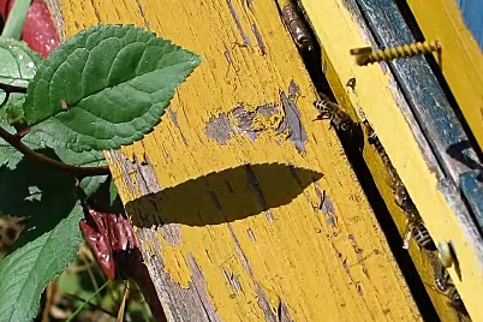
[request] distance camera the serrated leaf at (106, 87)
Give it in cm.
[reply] 44.0 centimeters.
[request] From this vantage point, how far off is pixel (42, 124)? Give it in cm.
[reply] 45.0 centimeters.
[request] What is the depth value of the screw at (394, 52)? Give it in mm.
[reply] 425 millimeters.
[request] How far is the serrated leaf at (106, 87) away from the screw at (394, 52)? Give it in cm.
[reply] 9.0 centimeters.
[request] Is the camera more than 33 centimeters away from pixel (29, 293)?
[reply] Yes.
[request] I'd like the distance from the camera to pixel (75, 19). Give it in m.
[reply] 0.502 meters.
